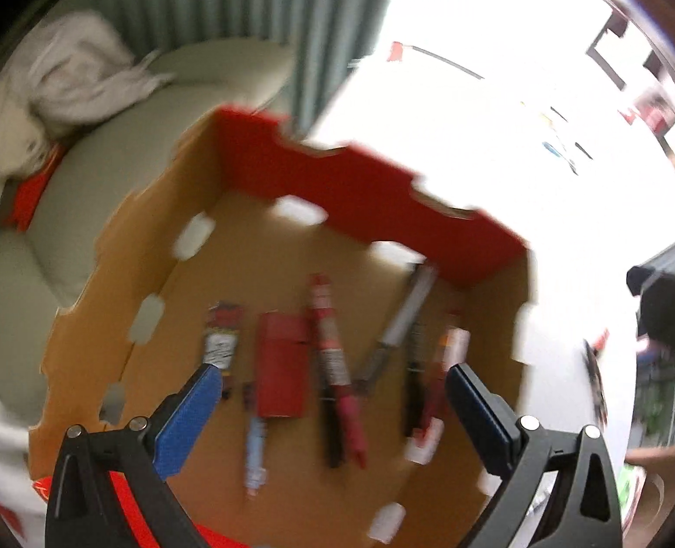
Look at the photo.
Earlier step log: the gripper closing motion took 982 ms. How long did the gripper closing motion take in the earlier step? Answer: The gripper closing motion took 982 ms.
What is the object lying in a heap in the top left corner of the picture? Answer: It is a crumpled piece of light grey or beige fabric.
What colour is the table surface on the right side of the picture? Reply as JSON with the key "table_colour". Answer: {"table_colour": "white"}
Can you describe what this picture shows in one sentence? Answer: A gripper's two jaws reach over an open cardboard box holding several pens and small red items, with a white table and a pale green seat nearby.
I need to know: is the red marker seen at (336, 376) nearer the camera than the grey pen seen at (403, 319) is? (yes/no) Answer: Yes
